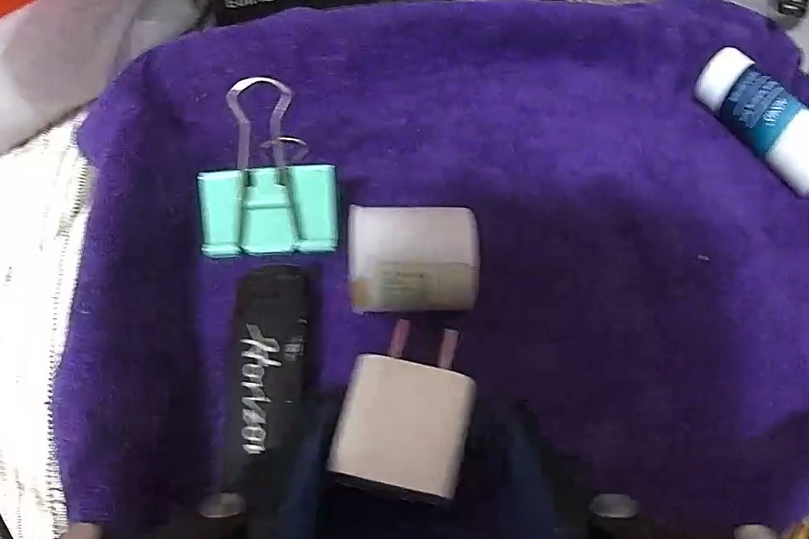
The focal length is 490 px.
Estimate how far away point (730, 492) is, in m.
0.117
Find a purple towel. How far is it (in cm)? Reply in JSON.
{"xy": [585, 243], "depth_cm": 15.9}
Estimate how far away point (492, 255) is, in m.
0.154
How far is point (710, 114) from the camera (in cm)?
20.4
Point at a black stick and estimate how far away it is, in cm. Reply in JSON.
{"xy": [264, 372], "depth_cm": 12.0}
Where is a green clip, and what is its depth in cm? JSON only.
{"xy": [267, 209], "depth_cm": 14.3}
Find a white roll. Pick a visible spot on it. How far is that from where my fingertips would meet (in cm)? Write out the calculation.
Where the fingertips would meet: at (416, 415), depth ≈ 13.1 cm
White roll: at (412, 256), depth ≈ 12.2 cm
Forward = object depth − fingertip depth = 12.2 − 13.1 = -0.9 cm
Right of the fingertips ≈ -0.1 cm
Down from the fingertips ≈ -4.2 cm
Straight-line distance = √(forward² + right² + down²) = √((-0.9)² + (-0.1)² + (-4.2)²) = 4.3 cm
